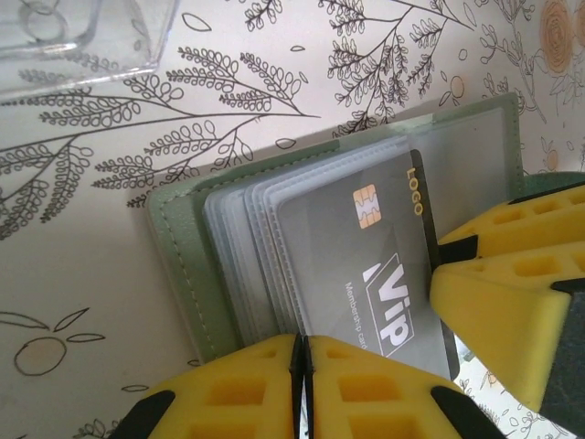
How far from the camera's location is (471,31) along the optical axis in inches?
5.76

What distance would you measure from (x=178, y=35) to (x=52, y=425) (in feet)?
0.297

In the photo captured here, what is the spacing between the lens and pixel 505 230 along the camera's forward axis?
118 millimetres

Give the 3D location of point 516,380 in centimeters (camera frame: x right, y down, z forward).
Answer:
(5.7, 4.1, 9.1)

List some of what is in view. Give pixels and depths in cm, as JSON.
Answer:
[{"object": "card holder", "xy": [178, 248], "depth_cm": 8.5}]

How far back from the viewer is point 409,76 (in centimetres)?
12.7

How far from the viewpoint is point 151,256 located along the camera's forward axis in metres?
0.083

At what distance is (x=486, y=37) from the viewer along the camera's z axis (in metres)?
0.153

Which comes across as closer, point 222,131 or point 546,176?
point 222,131

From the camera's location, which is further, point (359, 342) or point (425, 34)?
point (425, 34)

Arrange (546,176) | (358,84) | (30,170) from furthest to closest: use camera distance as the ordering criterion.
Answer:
(546,176) → (358,84) → (30,170)

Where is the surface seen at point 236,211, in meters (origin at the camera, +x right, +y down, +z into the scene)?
(-0.014, -0.002, 0.084)

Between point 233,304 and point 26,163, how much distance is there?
0.053 m

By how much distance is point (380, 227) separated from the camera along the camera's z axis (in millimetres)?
105

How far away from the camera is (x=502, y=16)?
0.520 feet

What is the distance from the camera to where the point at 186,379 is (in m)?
0.067

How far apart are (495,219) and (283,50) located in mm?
95

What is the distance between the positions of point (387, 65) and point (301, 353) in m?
0.097
